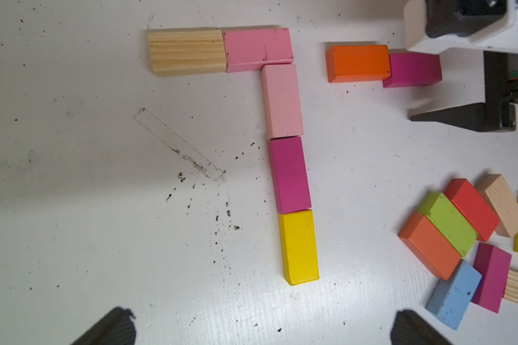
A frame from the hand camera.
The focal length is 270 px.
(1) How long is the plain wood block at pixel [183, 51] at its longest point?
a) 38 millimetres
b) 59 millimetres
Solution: b
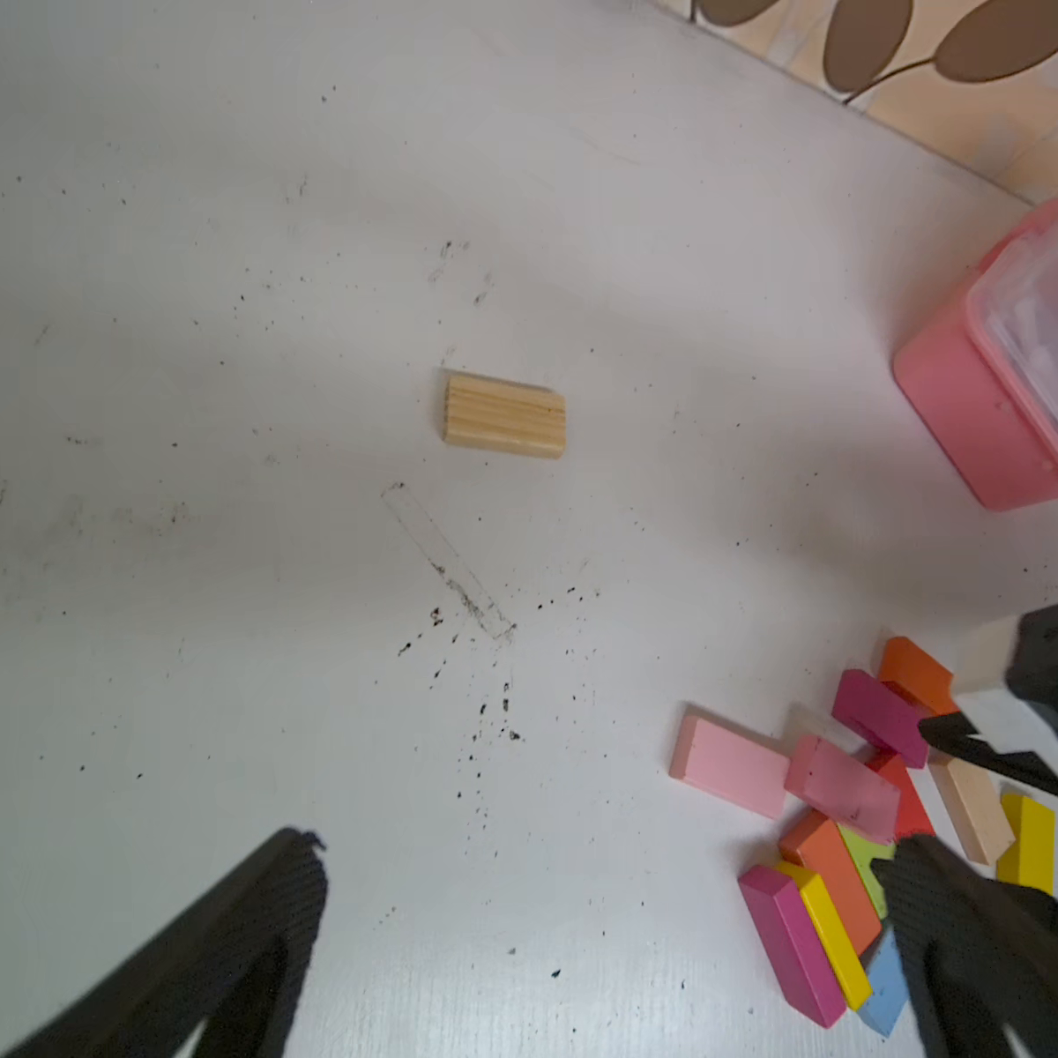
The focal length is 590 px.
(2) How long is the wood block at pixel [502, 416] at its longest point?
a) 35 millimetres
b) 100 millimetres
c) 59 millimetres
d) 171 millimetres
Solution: c
